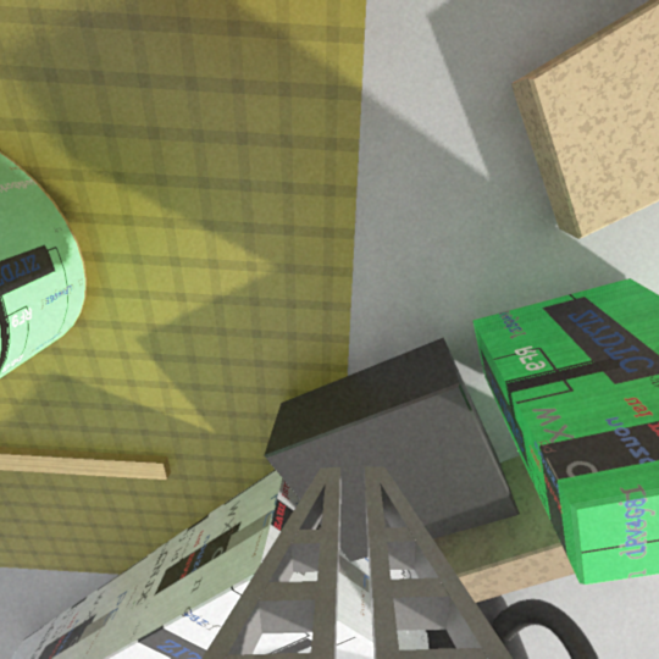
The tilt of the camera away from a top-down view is 28 deg.
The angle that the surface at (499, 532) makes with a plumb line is 0 deg.
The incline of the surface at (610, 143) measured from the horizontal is 0 deg.
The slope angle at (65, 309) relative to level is 90 deg.
